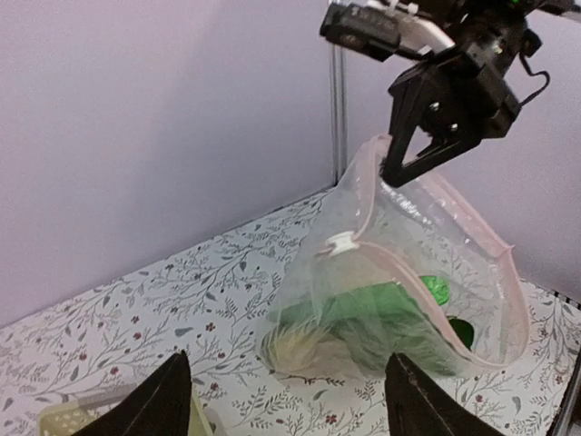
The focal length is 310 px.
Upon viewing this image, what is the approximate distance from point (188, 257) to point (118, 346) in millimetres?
245

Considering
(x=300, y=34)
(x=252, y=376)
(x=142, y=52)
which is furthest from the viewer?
(x=300, y=34)

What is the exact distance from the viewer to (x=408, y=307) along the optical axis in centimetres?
16.1

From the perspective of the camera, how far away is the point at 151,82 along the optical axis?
49.4cm

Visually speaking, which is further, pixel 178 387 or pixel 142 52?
pixel 142 52

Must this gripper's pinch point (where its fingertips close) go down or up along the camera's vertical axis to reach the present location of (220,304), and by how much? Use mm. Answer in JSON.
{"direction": "down", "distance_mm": 102}

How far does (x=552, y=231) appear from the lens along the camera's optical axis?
18.02 inches

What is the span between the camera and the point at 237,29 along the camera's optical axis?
553 mm

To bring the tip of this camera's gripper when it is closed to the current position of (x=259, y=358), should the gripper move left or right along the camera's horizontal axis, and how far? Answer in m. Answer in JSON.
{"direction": "left", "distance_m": 0.041}

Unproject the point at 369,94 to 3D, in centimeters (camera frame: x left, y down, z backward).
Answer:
(-20.2, -29.5, -71.3)

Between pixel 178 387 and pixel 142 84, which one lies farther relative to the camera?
pixel 142 84

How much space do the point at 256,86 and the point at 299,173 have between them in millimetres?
262

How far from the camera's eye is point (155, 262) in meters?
0.63

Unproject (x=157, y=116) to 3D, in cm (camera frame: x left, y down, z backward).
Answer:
(24.4, -18.2, -52.8)

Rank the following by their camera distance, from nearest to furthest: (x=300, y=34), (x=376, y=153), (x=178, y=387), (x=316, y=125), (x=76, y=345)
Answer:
(x=178, y=387), (x=376, y=153), (x=76, y=345), (x=300, y=34), (x=316, y=125)

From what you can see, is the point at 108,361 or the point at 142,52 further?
the point at 142,52

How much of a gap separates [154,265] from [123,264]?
0.234ft

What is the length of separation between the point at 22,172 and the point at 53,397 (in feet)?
1.23

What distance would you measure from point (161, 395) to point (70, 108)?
53.7 cm

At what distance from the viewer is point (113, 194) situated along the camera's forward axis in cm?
52.5

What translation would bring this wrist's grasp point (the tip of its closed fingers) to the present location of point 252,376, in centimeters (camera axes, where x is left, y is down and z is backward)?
(4.8, 16.9, -28.7)

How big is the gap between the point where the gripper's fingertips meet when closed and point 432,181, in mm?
180

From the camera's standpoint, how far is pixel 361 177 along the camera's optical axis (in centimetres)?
19.1

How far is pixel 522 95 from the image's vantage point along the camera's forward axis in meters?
0.43

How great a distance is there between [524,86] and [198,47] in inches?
24.28

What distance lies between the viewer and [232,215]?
723 millimetres

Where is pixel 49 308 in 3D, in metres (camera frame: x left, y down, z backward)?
(0.490, 0.195, -0.488)
